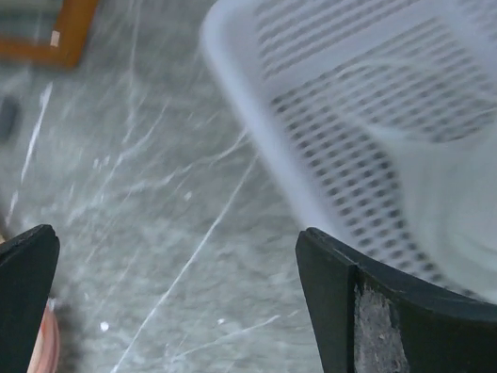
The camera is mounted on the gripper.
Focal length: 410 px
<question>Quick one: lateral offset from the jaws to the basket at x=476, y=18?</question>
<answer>right by 26.4 cm</answer>
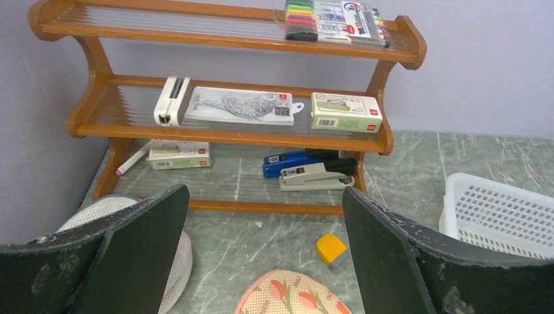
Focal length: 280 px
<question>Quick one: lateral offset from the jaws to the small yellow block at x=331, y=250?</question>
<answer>right by 9.8 cm</answer>
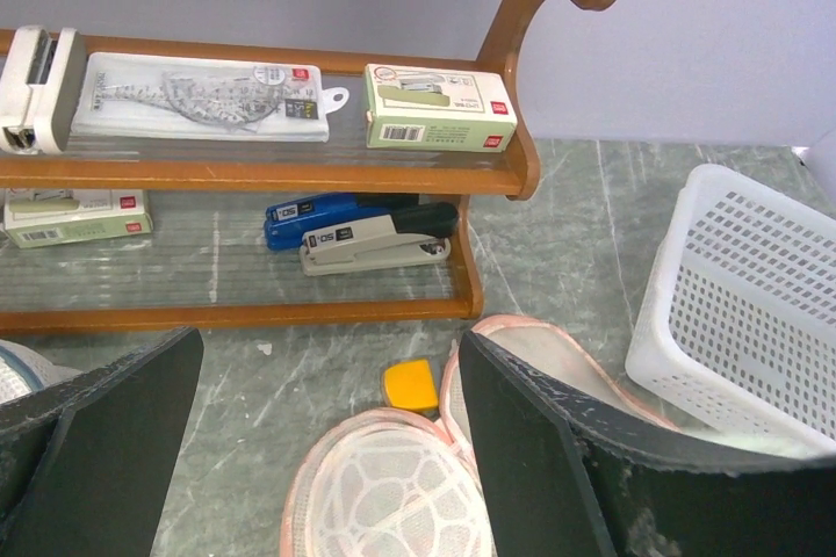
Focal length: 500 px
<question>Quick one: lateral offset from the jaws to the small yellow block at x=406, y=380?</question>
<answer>right by 5.5 cm</answer>
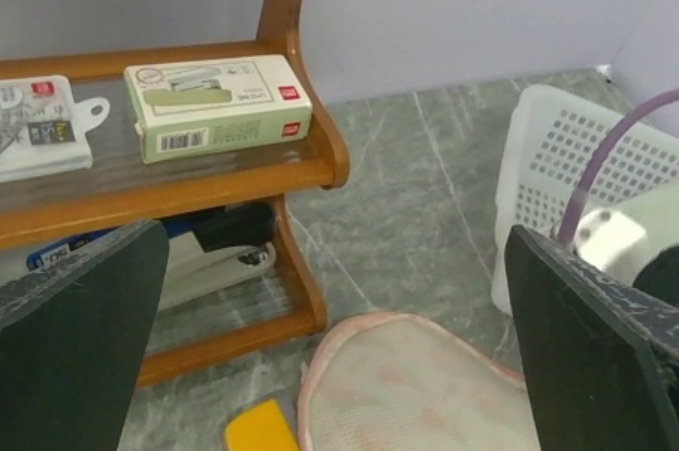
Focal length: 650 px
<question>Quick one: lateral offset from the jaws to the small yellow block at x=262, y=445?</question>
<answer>left by 6.0 cm</answer>
